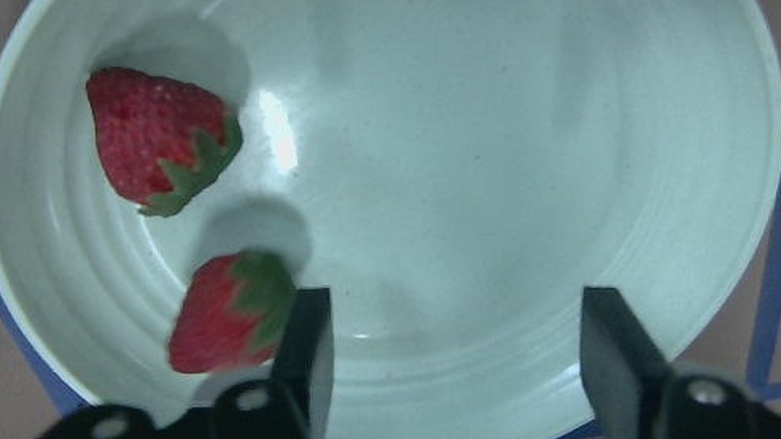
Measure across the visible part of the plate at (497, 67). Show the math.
Real size ≈ 18.8 cm
Edges: (21, 20), (749, 259)
Size in pixels = √((749 − 21)² + (259 − 20)²) = 766 px
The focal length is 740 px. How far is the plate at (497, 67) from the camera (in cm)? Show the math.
Distance from the camera = focal length × real size / size in pixels = 740 × 18.8 / 766 = 18.2 cm
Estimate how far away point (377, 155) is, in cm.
19.6
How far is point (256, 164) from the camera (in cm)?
19.2
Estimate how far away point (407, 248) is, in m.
0.214
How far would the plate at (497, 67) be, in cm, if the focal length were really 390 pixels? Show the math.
Distance from the camera = focal length × real size / size in pixels = 390 × 18.8 / 766 = 9.6 cm
